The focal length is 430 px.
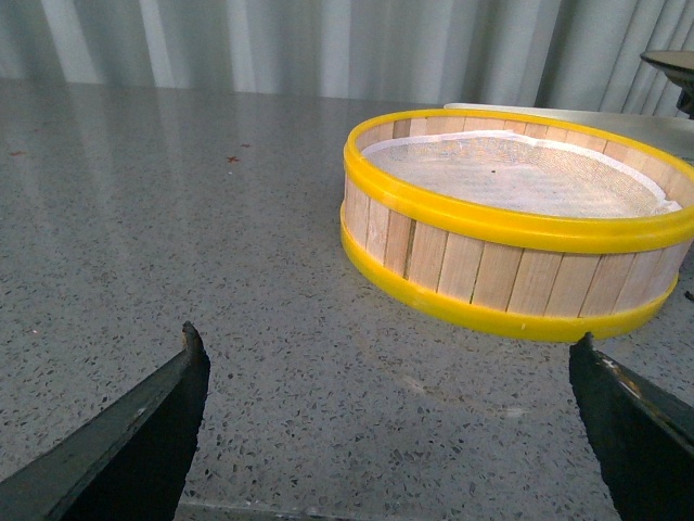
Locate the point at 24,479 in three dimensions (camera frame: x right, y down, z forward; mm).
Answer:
(-46, 30, 61)

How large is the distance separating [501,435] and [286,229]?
202 mm

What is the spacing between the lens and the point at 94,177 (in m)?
0.385

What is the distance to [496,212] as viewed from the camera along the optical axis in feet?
0.647

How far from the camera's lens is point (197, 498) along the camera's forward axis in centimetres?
14.5

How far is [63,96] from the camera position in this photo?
67.1 centimetres

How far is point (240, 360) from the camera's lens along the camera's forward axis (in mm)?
200

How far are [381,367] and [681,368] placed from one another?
0.487 feet

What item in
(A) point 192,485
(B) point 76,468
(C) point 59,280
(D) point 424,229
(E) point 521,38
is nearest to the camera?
(B) point 76,468

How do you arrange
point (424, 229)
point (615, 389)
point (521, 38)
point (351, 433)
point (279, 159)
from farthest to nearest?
point (521, 38) → point (279, 159) → point (424, 229) → point (351, 433) → point (615, 389)

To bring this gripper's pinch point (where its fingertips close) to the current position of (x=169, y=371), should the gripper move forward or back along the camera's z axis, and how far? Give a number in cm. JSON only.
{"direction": "back", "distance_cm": 1.7}

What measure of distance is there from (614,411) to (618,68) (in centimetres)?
77.4

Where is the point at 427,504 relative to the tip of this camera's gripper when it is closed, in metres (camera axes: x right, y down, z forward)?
(0.019, 0.059, 0.044)

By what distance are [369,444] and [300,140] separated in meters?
0.413

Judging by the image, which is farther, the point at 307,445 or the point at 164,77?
the point at 164,77

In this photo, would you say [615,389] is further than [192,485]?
No

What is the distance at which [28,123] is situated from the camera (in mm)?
524

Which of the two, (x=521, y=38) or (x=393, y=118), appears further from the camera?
(x=521, y=38)

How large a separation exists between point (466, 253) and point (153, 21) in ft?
2.278

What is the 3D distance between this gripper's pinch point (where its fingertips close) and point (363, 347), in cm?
11.2

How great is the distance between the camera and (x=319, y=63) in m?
0.710

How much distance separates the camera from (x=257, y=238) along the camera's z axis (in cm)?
30.2

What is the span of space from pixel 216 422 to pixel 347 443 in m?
0.053

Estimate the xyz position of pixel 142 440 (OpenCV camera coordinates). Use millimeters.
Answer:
(-34, 29, 72)

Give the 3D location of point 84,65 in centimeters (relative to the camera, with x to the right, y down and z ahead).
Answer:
(-44.1, -33.7, 71.9)

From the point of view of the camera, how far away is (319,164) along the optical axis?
0.440 metres

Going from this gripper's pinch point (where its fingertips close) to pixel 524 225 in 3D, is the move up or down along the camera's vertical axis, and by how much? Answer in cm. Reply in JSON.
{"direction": "up", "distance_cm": 4.0}
